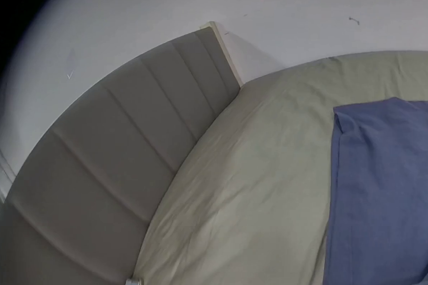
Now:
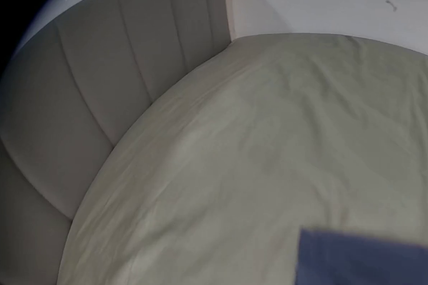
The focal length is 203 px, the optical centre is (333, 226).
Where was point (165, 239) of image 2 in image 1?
[238, 197]
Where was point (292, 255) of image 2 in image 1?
[321, 180]
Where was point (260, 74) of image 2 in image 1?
[275, 103]
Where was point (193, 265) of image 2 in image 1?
[261, 202]
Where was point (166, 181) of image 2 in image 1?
[232, 172]
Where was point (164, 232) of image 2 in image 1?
[237, 195]
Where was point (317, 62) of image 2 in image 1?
[313, 84]
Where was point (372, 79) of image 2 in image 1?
[354, 84]
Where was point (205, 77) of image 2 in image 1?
[235, 115]
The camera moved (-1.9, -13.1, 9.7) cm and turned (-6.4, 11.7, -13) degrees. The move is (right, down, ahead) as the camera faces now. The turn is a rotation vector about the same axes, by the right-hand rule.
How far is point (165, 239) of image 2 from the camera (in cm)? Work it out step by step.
In image 1: (238, 197)
Lens distortion: too large to triangulate
Depth ≈ 16.2 cm
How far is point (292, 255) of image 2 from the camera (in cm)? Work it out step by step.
In image 1: (321, 180)
Lens distortion: small
Without the rotation = (321, 180) rotated by (6.4, -11.7, 13) degrees = (292, 147)
Parallax in y = 147 - 255 = -108 px
Pixels from centre = 147 - 226 = -79 px
Depth = (focal length * move down - pixels from centre * move ahead) / parallax = (203 * (-13.1) - (-79) * 9.7) / (-108) = (-2659.3 - (-766.3)) / (-108) = -1893 / (-108) = 17.5 cm
